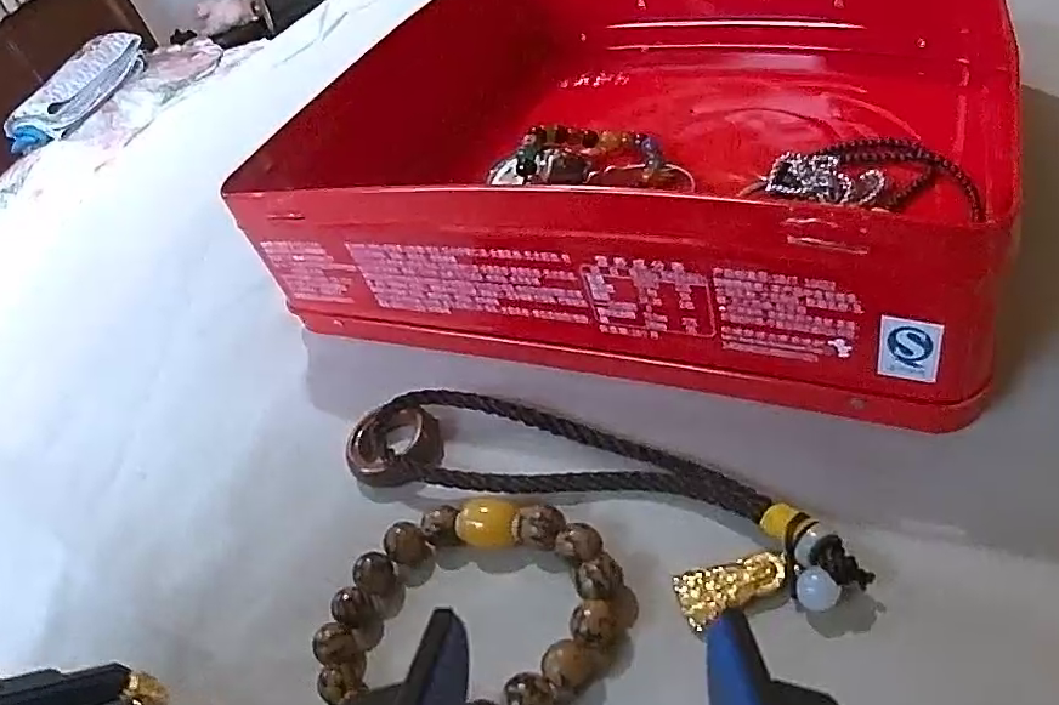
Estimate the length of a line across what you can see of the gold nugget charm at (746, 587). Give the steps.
Physical size ≈ 2.5 cm
Opposite edges: (681, 606), (786, 576)
Apparent size = √((786 - 681)² + (606 - 576)²) = 109 px
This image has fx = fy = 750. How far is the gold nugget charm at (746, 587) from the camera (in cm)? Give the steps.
Distance = focal length · physical size / apparent size = 750 · 2.5 / 109 = 17.2 cm
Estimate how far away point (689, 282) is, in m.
0.174
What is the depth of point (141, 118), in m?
1.652
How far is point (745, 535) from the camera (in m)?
0.176
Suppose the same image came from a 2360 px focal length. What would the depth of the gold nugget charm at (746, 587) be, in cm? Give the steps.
Distance = focal length · physical size / apparent size = 2360 · 2.5 / 109 = 54.1 cm
